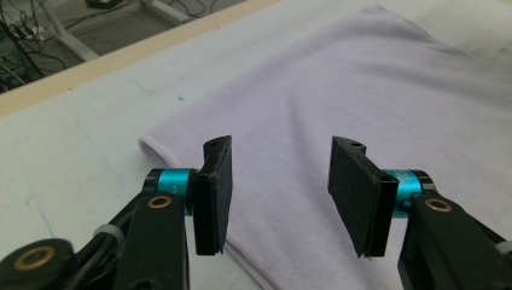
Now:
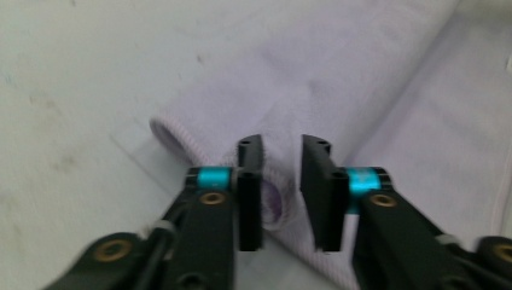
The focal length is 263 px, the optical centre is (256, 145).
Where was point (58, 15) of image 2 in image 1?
[168, 114]
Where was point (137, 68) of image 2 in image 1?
[246, 188]
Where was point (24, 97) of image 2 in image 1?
hidden
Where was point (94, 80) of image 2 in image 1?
hidden
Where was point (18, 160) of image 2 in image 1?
out of view
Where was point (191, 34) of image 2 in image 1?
[296, 141]
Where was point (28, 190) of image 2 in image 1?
out of view
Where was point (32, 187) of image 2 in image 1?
out of view
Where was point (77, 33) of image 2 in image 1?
[186, 138]
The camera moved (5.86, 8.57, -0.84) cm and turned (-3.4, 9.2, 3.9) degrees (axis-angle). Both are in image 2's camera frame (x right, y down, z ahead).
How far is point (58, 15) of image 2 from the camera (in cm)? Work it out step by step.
In image 1: (168, 114)
Lens distortion: small
Without the rotation = (168, 114) rotated by (3.4, -9.2, -3.9) degrees = (114, 103)
Shift in y = 103 − 15 = 88 px
Pixels from centre = 103 − 145 = -42 px
Depth = (focal length × move down − pixels from centre × move ahead) / shift = (263 × 8.57 − (-42) × (-0.84)) / 88 = (2253.91 − 35.28) / 88 = 2218.63 / 88 = 25.2 cm
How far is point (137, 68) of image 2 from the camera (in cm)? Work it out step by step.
In image 1: (246, 188)
Lens distortion: small
Without the rotation = (246, 188) rotated by (3.4, -9.2, -3.9) degrees = (206, 175)
Shift in y = 175 − 68 = 107 px
Pixels from centre = 175 − 145 = 30 px
Depth = (focal length × move down − pixels from centre × move ahead) / shift = (263 × 8.57 − 30 × (-0.84)) / 107 = (2253.91 − (-25.2)) / 107 = 2279.11 / 107 = 21.3 cm
